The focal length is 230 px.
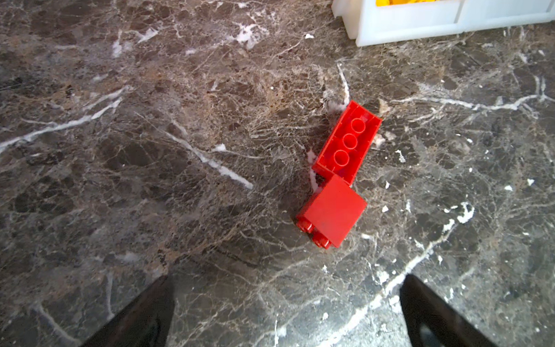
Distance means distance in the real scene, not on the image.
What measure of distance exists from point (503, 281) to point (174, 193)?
287 mm

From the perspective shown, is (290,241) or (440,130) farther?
(440,130)

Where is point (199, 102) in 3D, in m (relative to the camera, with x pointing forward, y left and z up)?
(0.206, 0.068, 0.059)

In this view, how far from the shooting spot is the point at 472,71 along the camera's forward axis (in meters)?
0.24

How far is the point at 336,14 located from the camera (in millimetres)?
233

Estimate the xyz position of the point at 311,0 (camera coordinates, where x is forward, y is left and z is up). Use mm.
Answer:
(241, -37, 176)

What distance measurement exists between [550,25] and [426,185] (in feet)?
0.95

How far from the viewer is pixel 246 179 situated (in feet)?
0.65

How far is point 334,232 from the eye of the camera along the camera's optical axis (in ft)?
0.54

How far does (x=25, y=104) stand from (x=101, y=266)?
0.14 metres

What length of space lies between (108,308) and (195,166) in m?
0.11

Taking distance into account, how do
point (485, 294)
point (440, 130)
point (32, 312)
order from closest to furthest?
point (32, 312) < point (485, 294) < point (440, 130)

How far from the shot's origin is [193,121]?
20.2 centimetres

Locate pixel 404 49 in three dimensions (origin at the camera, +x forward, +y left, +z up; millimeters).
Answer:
(241, -139, 127)

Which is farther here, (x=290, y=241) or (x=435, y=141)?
(x=435, y=141)

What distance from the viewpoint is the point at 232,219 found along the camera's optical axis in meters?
0.19

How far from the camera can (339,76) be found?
22.6 cm

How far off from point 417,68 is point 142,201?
0.946 feet

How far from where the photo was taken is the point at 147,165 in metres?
0.19

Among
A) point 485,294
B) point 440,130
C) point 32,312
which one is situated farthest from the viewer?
point 440,130

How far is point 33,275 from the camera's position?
170 mm

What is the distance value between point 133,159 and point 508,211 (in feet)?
1.11

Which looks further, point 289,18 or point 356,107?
point 289,18
